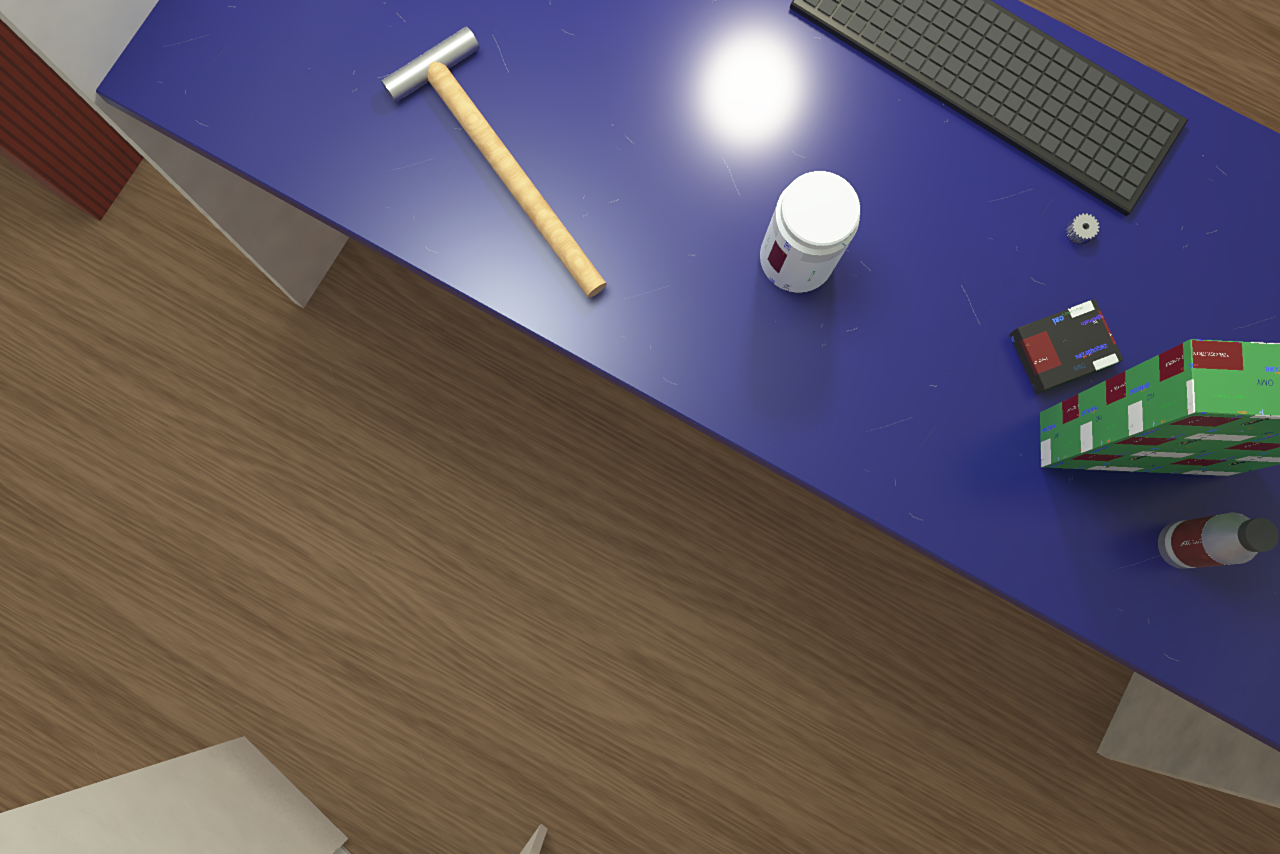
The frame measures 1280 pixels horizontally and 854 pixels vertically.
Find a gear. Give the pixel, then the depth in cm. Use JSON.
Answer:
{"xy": [1082, 229], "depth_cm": 116.0}

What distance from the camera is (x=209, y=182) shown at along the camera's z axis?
1488 mm

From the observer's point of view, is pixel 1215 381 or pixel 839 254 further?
pixel 839 254

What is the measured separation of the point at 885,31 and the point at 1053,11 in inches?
44.33

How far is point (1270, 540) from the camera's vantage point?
3.217 ft

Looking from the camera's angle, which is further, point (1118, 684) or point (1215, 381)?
point (1118, 684)

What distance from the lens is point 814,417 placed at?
1.139 meters

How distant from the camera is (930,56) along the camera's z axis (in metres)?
1.194

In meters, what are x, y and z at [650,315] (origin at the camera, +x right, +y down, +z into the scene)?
(0.011, -0.118, 1.155)

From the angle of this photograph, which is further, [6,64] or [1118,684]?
[1118,684]

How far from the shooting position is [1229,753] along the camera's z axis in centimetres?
151.3

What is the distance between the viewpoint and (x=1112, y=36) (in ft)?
6.926

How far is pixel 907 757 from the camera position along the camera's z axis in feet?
6.140

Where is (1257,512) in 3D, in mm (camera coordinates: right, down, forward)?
(640, 89, 1130)

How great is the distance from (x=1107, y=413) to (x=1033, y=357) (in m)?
0.158

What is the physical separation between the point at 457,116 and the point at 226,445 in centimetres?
101.2

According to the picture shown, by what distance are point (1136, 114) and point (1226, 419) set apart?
48.0 cm

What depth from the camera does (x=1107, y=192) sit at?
1173mm

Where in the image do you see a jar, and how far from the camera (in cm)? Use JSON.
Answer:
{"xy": [809, 231], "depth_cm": 102.0}
